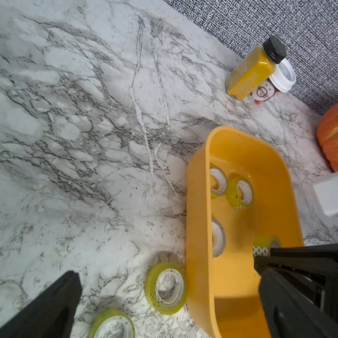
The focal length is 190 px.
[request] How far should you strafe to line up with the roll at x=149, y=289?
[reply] Should be 1.8 centimetres to the left.
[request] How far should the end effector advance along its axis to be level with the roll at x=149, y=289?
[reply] 6.0 centimetres more.
